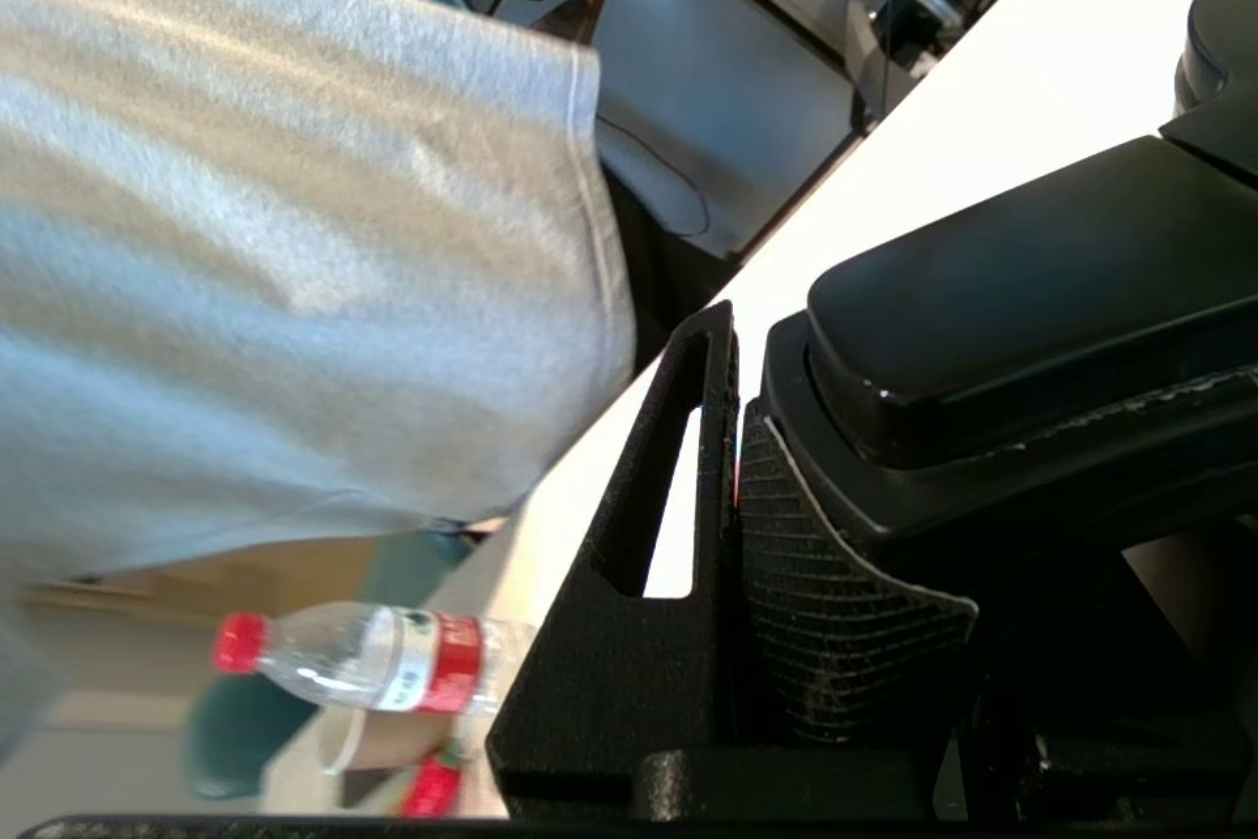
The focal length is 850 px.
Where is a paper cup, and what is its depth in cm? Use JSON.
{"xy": [369, 739], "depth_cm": 60.5}
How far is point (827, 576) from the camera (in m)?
0.070
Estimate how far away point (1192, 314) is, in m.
0.064
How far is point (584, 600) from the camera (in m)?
0.085
